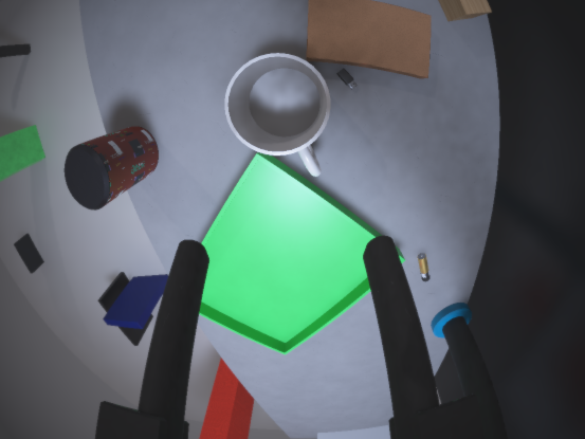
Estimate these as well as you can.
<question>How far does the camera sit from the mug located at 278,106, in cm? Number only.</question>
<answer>25.7</answer>
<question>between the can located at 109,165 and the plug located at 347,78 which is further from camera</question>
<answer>plug</answer>
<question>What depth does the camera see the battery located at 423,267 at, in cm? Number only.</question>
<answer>33.8</answer>
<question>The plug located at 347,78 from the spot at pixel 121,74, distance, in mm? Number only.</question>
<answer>285</answer>
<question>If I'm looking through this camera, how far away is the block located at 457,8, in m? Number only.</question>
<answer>0.161</answer>
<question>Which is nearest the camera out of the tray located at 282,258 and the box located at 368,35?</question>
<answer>box</answer>
